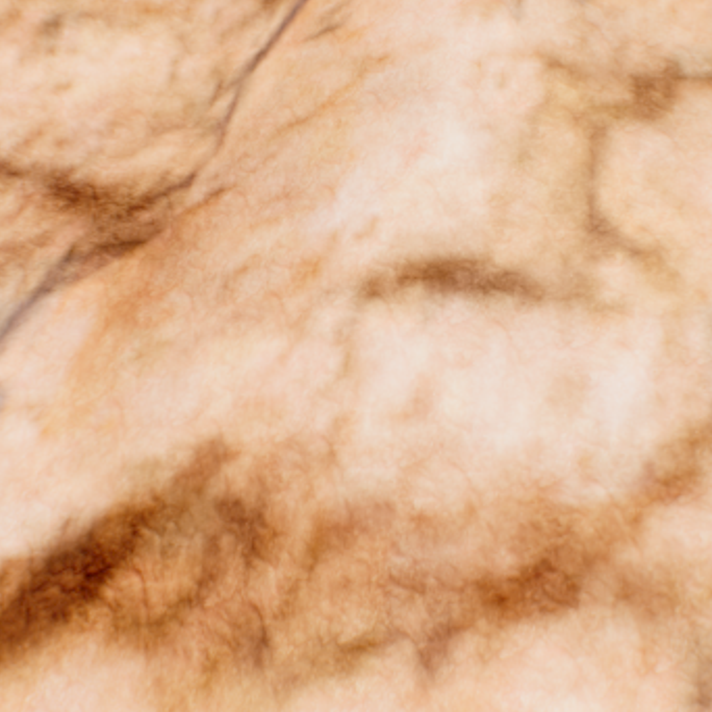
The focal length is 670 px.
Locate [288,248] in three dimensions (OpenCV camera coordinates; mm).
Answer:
(-228, -380, 2302)

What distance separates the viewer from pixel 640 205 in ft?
7.08

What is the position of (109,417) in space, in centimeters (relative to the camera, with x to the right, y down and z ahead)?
(-78, 18, 225)

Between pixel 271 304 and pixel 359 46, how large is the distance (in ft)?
3.95

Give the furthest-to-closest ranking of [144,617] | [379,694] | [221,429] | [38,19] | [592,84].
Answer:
[38,19]
[592,84]
[221,429]
[144,617]
[379,694]

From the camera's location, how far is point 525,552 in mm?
1819

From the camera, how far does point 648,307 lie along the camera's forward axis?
2.05m

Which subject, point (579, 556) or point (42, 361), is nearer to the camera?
point (579, 556)

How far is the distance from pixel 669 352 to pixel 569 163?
0.72 m

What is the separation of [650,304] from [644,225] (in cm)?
29

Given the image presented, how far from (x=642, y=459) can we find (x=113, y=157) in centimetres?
247

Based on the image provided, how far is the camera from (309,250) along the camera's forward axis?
7.36 feet

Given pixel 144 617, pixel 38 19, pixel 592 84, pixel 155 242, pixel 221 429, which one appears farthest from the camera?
pixel 38 19

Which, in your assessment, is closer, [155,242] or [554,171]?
[554,171]

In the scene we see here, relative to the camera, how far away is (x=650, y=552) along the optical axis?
1832mm

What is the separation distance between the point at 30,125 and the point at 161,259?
105 centimetres

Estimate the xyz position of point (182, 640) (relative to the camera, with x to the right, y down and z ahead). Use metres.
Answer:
(-0.43, 0.71, 1.86)

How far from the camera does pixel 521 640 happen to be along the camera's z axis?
5.77 ft

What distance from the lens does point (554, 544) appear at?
72.0 inches

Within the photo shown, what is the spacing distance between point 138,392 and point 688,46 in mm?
2405

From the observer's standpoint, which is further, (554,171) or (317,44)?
(317,44)

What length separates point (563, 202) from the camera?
214 cm

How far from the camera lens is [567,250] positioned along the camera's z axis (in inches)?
82.3
